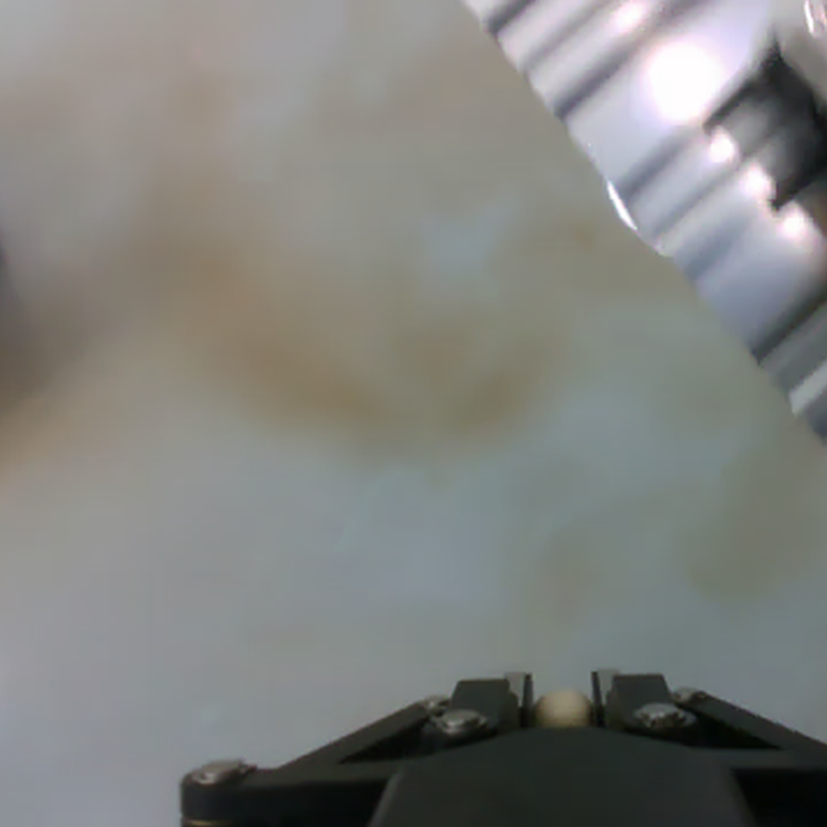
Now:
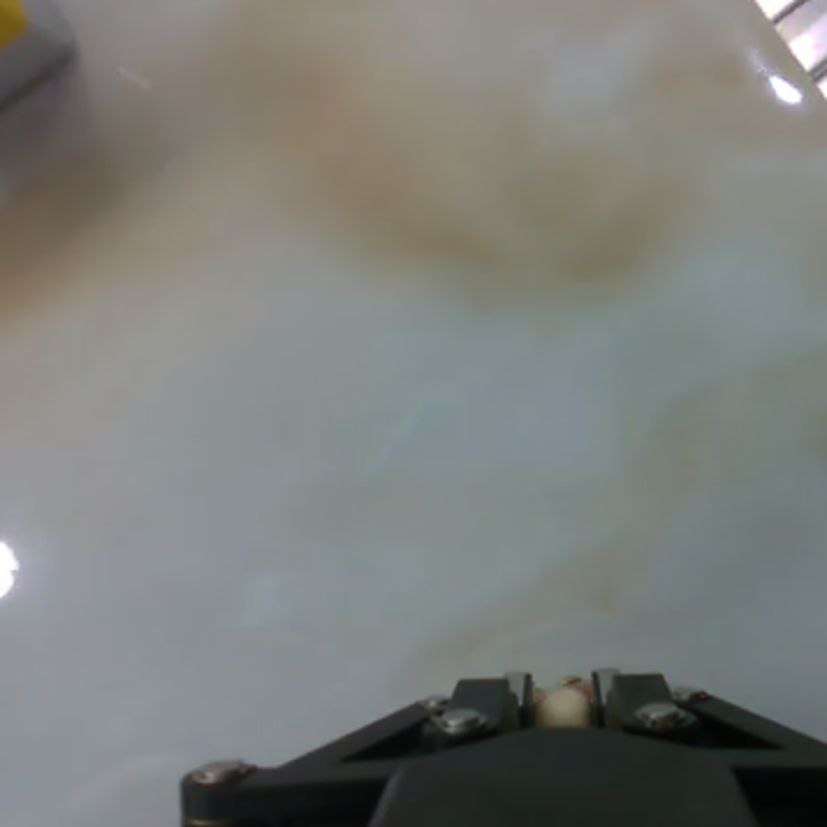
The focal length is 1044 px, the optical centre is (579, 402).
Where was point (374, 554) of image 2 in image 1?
[285, 685]
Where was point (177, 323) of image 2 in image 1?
[99, 485]
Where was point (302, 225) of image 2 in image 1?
[210, 392]
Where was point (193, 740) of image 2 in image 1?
out of view
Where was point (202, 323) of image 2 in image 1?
[122, 484]
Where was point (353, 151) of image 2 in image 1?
[253, 325]
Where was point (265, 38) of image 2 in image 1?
[171, 231]
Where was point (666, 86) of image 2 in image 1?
[527, 254]
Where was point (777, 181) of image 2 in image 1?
[630, 331]
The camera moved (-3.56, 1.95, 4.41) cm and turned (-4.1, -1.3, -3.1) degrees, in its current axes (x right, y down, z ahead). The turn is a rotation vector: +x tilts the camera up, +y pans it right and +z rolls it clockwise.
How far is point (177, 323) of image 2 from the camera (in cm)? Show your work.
Same point in image 1: (99, 485)
Lens distortion: small
Corrected for the turn = (99, 485) rotated by (4.1, 1.3, 3.1) degrees = (127, 385)
Disparity in y = 385 - 323 = 62 px
Pixels from centre = 385 - 402 = -17 px
Depth = (focal length × move down - pixels from centre × move ahead) / disparity = (1044 × 1.95 - (-17) × 4.41) / 62 = (2035.8 - (-74.97)) / 62 = 2110.77 / 62 = 34.0 cm
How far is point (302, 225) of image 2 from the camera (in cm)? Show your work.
Same point in image 1: (210, 392)
Lens distortion: small
Corrected for the turn = (210, 392) rotated by (4.1, 1.3, 3.1) degrees = (238, 298)
Disparity in y = 298 - 225 = 73 px
Pixels from centre = 298 - 402 = -104 px
Depth = (focal length × move down - pixels from centre × move ahead) / disparity = (1044 × 1.95 - (-104) × 4.41) / 73 = (2035.8 - (-458.64)) / 73 = 2494.44 / 73 = 34.2 cm
